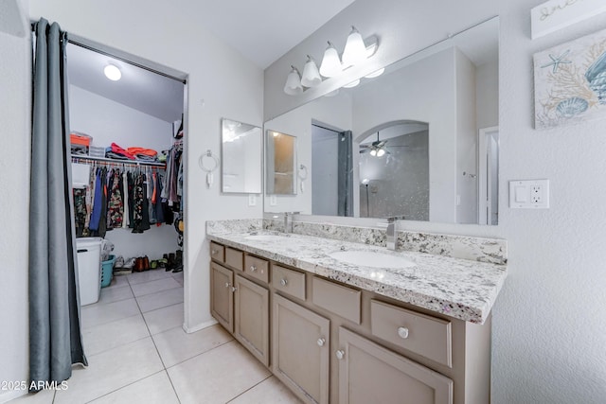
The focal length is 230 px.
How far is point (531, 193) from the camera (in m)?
0.95
